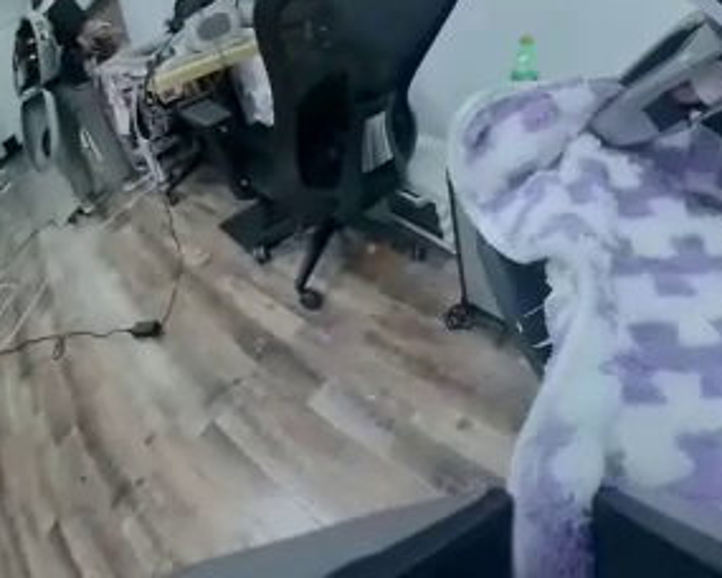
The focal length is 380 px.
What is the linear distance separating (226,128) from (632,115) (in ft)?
3.546

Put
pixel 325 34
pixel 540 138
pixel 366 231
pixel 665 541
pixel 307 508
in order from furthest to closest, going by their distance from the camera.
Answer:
pixel 366 231 → pixel 307 508 → pixel 325 34 → pixel 540 138 → pixel 665 541

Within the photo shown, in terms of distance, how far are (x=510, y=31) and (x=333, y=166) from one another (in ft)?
2.127

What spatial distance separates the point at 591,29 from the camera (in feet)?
2.539

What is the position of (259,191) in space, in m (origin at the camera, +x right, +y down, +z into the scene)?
(-0.292, -0.269, 1.153)

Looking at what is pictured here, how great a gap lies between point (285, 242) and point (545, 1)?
4.049 ft

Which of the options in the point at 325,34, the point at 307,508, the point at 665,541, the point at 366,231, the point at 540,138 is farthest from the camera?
the point at 366,231

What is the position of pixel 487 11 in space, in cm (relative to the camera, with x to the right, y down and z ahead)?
(29.9, -84.3, 98.4)

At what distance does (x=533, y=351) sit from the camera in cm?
17.4

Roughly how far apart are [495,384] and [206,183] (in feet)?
6.353

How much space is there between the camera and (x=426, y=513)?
3.66 inches

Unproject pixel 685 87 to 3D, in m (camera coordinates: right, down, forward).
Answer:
(0.143, -0.104, 0.126)

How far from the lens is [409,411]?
0.969 metres

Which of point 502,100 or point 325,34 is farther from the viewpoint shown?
point 325,34

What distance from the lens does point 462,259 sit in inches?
40.02

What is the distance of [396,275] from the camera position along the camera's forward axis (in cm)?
132.8

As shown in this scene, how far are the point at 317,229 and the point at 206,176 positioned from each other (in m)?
1.283

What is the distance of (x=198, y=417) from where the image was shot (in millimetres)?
1150

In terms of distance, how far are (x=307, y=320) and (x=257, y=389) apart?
0.853 feet

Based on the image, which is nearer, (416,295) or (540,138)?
(540,138)

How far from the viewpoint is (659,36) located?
2.106ft

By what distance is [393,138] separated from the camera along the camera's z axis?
1.055m
